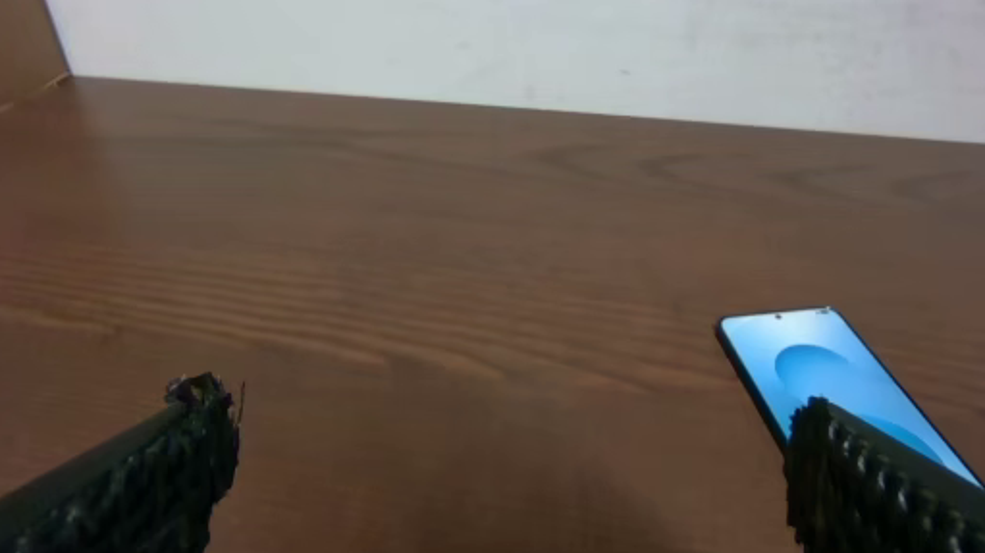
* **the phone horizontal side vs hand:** right
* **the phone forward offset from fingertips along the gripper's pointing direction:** 19 cm
